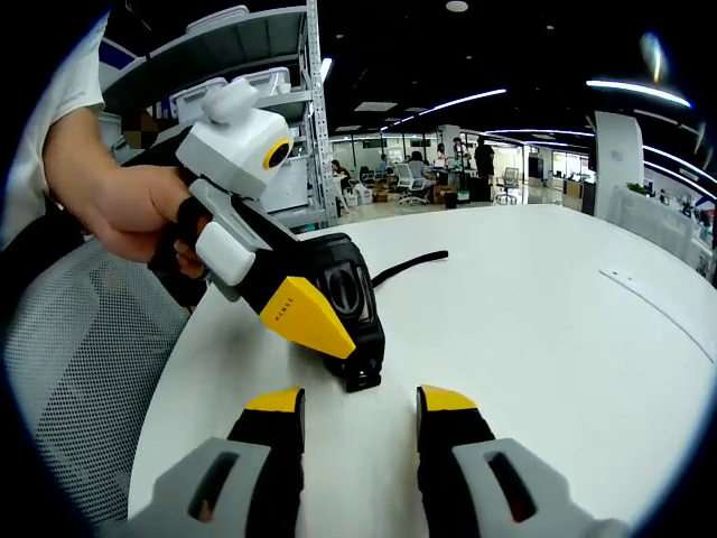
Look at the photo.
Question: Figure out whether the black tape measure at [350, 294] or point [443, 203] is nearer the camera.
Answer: The black tape measure at [350, 294]

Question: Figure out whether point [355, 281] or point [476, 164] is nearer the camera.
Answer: Point [355, 281]

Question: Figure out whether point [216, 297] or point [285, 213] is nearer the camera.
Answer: Point [216, 297]

